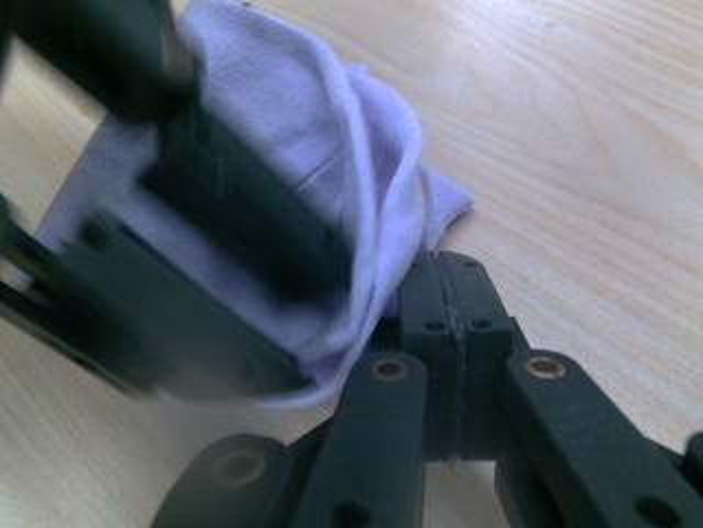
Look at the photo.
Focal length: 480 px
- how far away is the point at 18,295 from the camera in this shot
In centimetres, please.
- About 6.8 cm from the camera.
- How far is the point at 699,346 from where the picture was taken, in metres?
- Roughly 0.099 m.
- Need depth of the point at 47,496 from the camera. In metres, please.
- It's 0.107 m away.
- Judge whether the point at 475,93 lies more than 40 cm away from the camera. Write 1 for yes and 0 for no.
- 0
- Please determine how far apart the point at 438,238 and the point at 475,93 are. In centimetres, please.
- My estimate is 5.6 cm.
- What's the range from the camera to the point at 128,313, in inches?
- The camera is 2.6 in from the point at 128,313.
